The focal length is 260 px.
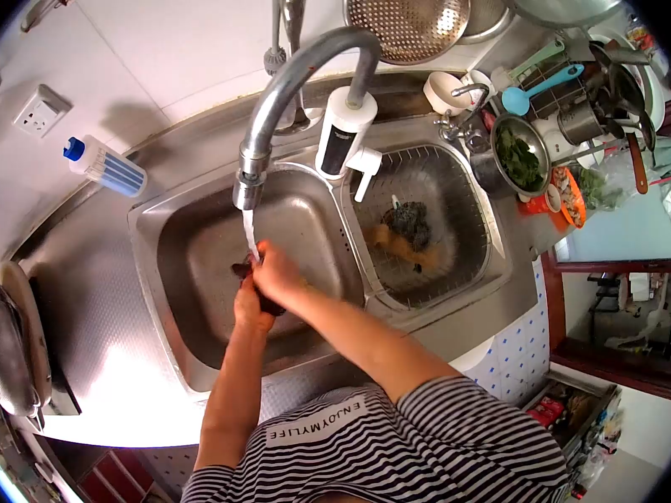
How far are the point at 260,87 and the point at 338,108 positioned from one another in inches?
9.34

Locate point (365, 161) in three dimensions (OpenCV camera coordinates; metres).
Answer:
(0.047, -0.142, 0.387)

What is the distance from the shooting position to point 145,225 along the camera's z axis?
0.393 m

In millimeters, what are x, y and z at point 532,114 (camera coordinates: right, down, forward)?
(447, -314, 391)

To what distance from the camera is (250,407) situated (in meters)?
0.302

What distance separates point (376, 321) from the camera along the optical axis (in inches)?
13.54

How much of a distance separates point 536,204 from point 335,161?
0.540 metres

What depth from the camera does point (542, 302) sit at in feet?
4.772

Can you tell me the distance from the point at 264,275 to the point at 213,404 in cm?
22.7

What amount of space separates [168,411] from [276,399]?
24.3 cm

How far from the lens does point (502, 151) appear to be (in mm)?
423

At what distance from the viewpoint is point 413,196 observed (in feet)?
2.006

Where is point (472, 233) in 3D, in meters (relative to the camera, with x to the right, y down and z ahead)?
(0.325, -0.046, 0.550)

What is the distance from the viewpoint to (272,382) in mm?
411

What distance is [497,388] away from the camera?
4.294 ft

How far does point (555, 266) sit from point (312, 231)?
211.8 cm

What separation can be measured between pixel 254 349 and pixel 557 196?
75.8 centimetres

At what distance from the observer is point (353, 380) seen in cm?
44.1
